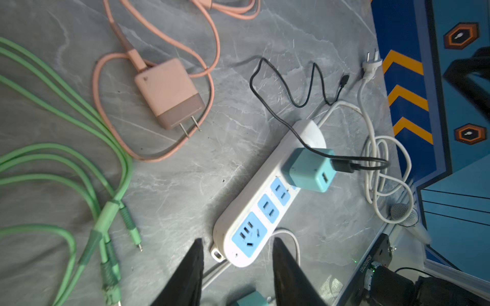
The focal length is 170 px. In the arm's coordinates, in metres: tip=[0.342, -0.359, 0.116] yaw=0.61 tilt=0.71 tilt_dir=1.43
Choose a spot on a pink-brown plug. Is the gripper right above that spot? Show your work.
Pink-brown plug: pixel (169, 92)
Where the gripper would land: (192, 204)
Gap right in the image ≈ -0.028 m
Gap up in the image ≈ 0.096 m
Image right, in the arm's axes = (cos(yaw), sin(yaw)) = (cos(0.61), sin(0.61)) = (0.820, 0.573)
Image up, in the arm's axes = (-sin(yaw), cos(yaw)) = (-0.573, 0.820)
Move = gap right × image right + gap up × image up = -0.028 × (0.820, 0.573) + 0.096 × (-0.573, 0.820) = (-0.078, 0.063) m
Goal = tip + move = (0.342, -0.359) + (-0.078, 0.063) = (0.264, -0.296) m
Length of the move = √((-0.078)² + 0.063²) = 0.100 m
Lined up (within 0.02 m)? 0.100 ≥ 0.02, so no
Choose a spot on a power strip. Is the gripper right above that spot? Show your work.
Power strip: pixel (268, 209)
Where the gripper would land: (192, 204)
Gap right in the image ≈ 0.078 m
Gap up in the image ≈ -0.009 m
Image right, in the arm's axes = (cos(yaw), sin(yaw)) = (cos(0.61), sin(0.61)) = (0.820, 0.573)
Image up, in the arm's axes = (-sin(yaw), cos(yaw)) = (-0.573, 0.820)
Move = gap right × image right + gap up × image up = 0.078 × (0.820, 0.573) + (-0.009) × (-0.573, 0.820) = (0.069, 0.037) m
Goal = tip + move = (0.342, -0.359) + (0.069, 0.037) = (0.411, -0.322) m
Length of the move = √(0.069² + 0.037²) = 0.078 m
Lined up (within 0.02 m)? 0.078 ≥ 0.02, so no
